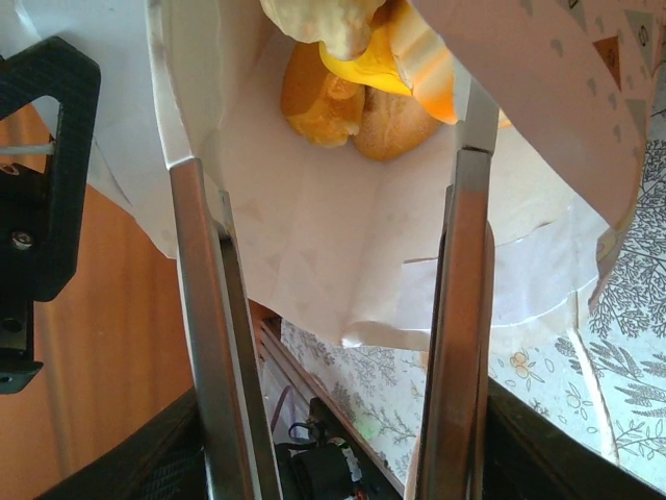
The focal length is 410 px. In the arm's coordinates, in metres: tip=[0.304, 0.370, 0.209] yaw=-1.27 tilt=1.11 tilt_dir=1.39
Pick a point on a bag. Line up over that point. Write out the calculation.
Bag: pixel (313, 241)
Going straight down, the gripper lands at: (342, 389)
Offset right in the image: about -0.135 m
Offset up in the image: about 0.034 m
Image right, in the arm's axes = (cos(yaw), sin(yaw)) = (cos(-1.27), sin(-1.27)) = (0.296, -0.955)
Image up, in the arm's axes = (-sin(yaw), cos(yaw)) = (0.955, 0.296)
Move = offset right * image right + offset up * image up = -0.135 * (0.296, -0.955) + 0.034 * (0.955, 0.296) = (-0.007, 0.139) m
Goal = tip + move = (0.304, 0.370) + (-0.007, 0.139) = (0.297, 0.509) m
Length of the move = sqrt((-0.007)^2 + 0.139^2) = 0.139 m
Already lined up (within 0.02 m)? 0.139 >= 0.02, so no
